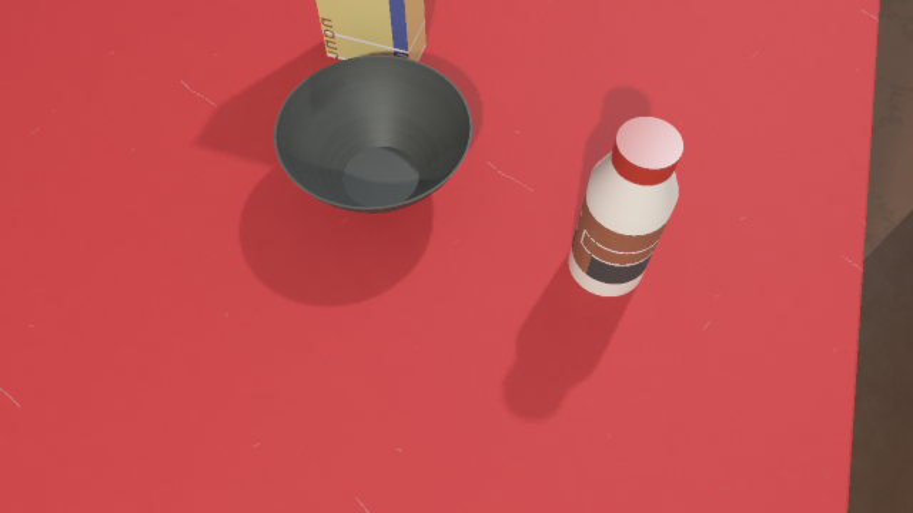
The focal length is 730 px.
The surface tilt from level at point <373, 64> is 66°.
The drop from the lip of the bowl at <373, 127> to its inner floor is 2 inches.
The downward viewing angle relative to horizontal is 60°.
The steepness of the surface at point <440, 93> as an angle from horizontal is 62°.
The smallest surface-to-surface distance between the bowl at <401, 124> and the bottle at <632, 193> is 3 inches.
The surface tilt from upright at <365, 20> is 0°.
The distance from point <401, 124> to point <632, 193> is 7 inches.
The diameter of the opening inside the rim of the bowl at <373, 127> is 4 inches.
